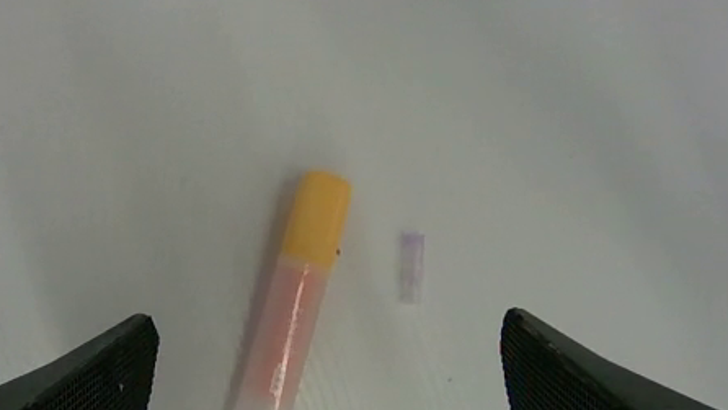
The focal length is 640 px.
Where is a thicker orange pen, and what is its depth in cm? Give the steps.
Position in the image: (283, 332)
Opposite edges: (265, 299), (317, 314)
Span in the image = √((317 − 265)² + (314 − 299)²) = 54 px
Physical span ≈ 2.3 cm
Distance = focal length × physical span ÷ span in the image = 640 × 2.3 ÷ 54 = 27.3 cm
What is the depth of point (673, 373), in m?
0.354
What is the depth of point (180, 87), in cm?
28.2
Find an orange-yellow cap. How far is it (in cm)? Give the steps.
Position in the image: (312, 231)
Opposite edges: (306, 260), (328, 173)
Span in the image = √((328 − 306)² + (260 − 173)²) = 90 px
Physical span ≈ 4.0 cm
Distance = focal length × physical span ÷ span in the image = 640 × 4.0 ÷ 90 = 28.4 cm
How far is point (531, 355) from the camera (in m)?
0.127
